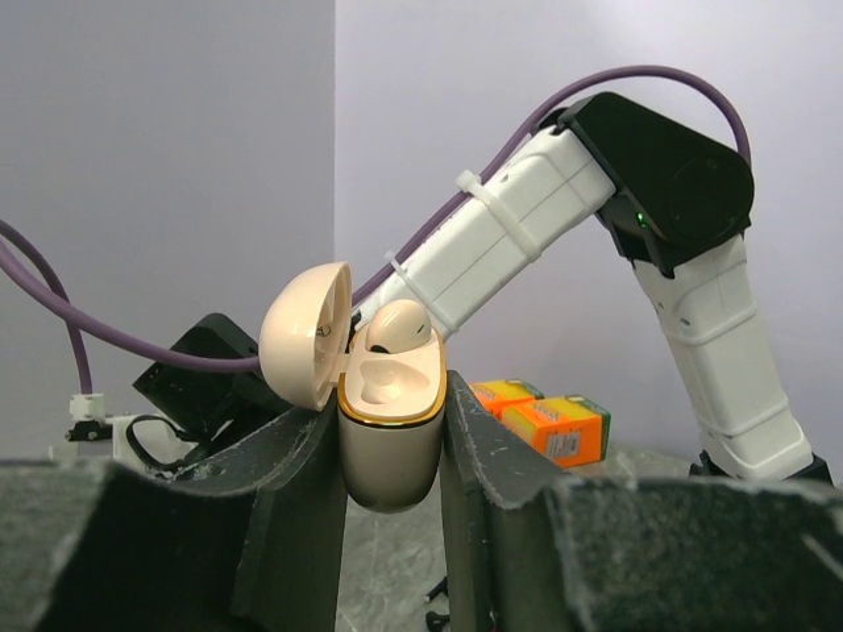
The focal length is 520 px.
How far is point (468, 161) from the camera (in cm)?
83.0
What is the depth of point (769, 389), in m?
0.367
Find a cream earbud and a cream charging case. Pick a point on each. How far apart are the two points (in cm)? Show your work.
Cream earbud: at (399, 328), depth ≈ 12.3 cm
Cream charging case: at (390, 394), depth ≈ 10.9 cm
Difference across the image ≈ 1.4 cm
Depth difference = 12.3 - 10.9 = 1.4 cm
Distance = √(difference across the image² + depth difference²) = √(1.4² + 1.4²) = 2.0 cm
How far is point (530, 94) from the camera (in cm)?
75.3
